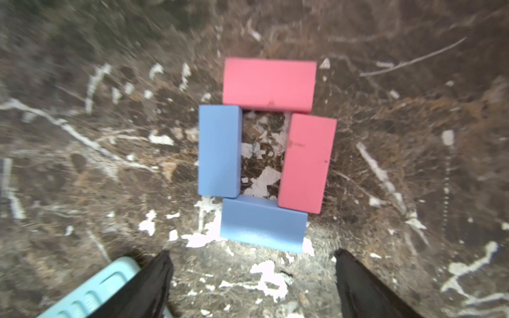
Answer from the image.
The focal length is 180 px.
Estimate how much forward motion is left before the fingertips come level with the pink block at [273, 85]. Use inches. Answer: 2.5 in along the approach axis.
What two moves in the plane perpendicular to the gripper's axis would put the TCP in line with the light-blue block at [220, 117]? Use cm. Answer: It's 2.4 cm to the left and 5.7 cm up in the gripper's frame.
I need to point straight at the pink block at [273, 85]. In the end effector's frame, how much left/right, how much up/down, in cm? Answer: Aligning the claw with the pink block at [273, 85] in the gripper's own frame takes 1.2 cm to the right and 7.6 cm up.
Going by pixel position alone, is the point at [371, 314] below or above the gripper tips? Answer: The point at [371, 314] appears below the gripper tips in the image.
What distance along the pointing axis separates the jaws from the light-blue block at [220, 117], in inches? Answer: Approx. 2.4 in.
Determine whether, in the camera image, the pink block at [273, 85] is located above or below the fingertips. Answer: In the camera image, the pink block at [273, 85] is above the fingertips.
